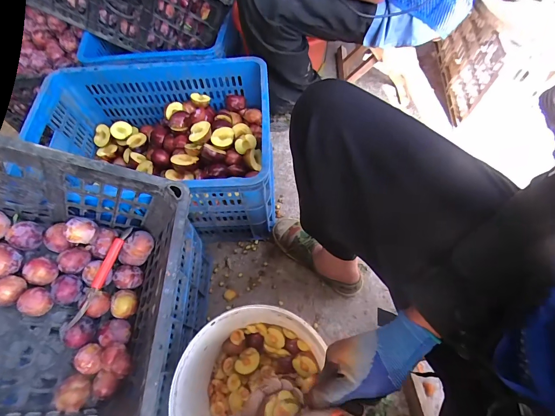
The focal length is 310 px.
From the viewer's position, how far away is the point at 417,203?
0.383 metres

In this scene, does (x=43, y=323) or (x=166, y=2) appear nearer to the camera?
(x=43, y=323)

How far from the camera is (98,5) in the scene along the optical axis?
2.424 ft

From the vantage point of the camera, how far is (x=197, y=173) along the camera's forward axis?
0.742 meters

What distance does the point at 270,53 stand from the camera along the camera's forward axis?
712 millimetres

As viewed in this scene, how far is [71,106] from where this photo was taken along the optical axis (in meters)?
0.785

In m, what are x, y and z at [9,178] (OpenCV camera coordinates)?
(-0.383, -0.042, 0.439)

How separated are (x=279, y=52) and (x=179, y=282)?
554 millimetres

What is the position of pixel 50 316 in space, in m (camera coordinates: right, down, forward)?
(-0.396, 0.189, 0.535)

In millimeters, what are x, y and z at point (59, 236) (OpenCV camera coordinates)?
(-385, 51, 542)

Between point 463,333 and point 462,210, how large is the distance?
0.462ft

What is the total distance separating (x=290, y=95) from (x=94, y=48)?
21.47 inches

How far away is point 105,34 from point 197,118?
1.161 ft

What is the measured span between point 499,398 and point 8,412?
65.6cm

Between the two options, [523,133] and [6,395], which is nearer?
[6,395]

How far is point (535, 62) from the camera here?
0.784 metres

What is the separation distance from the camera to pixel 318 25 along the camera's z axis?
670 mm

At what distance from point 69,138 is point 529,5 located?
1.211 meters

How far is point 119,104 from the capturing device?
81.4 cm

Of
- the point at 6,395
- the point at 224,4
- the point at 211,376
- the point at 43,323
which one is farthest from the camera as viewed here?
the point at 224,4

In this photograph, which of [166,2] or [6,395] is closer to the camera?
[6,395]

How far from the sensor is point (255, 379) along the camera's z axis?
0.625 meters

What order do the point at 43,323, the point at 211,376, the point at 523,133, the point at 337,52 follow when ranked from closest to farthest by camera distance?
the point at 43,323
the point at 211,376
the point at 523,133
the point at 337,52
